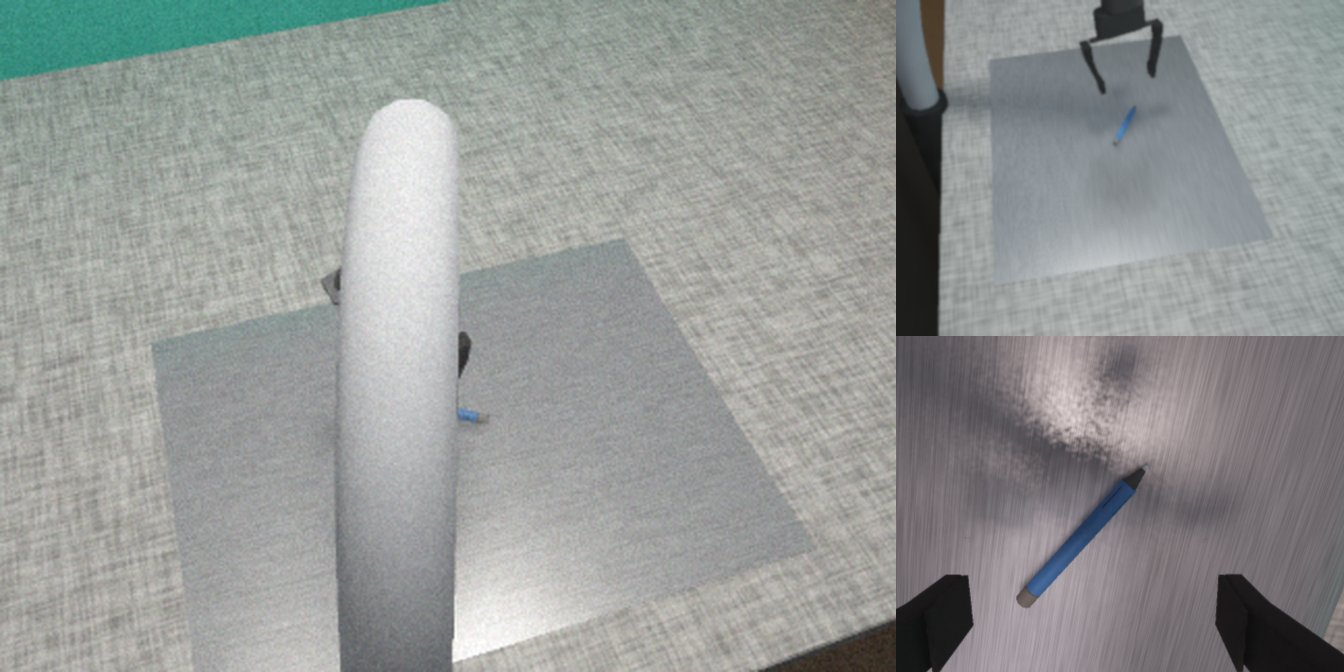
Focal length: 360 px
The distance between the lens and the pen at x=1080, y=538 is 207mm.
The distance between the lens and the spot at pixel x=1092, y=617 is 233mm.
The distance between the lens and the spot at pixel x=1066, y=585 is 226mm.
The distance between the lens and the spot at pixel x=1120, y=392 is 197mm.
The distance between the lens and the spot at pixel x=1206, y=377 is 197mm.
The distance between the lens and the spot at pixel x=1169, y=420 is 202mm.
